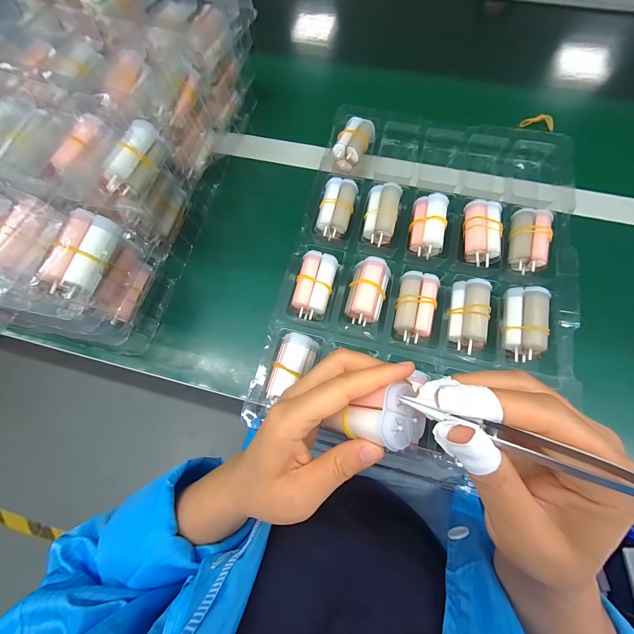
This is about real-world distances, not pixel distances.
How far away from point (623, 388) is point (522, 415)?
0.84 metres

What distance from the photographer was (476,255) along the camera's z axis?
0.29 m

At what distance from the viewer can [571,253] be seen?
290 mm

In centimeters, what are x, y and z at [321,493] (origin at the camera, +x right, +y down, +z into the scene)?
(0.2, 10.1, 16.3)

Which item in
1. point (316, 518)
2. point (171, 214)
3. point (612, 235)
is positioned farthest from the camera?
point (612, 235)

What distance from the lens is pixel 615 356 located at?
632 mm

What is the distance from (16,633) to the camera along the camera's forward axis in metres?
0.16

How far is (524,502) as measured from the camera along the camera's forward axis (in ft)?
0.41

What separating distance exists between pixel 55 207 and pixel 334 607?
1.201 feet

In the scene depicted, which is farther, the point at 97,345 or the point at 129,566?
the point at 97,345

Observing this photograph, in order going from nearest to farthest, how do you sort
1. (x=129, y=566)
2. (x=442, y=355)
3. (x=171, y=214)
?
(x=129, y=566), (x=442, y=355), (x=171, y=214)

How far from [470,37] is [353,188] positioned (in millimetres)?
1308

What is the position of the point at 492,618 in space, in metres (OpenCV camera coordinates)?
(0.107, 0.183, 0.173)

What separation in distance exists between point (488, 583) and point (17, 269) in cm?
42.2

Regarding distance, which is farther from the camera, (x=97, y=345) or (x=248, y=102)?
(x=248, y=102)

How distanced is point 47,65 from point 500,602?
1.860ft

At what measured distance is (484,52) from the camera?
1.11 m

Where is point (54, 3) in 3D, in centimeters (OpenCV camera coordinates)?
(-27.6, -33.0, 29.9)

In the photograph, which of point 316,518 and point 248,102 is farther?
point 248,102

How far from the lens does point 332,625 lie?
169 millimetres

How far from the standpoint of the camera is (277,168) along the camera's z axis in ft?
1.39

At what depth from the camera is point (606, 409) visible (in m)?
0.70

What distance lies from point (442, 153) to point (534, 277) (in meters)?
0.20
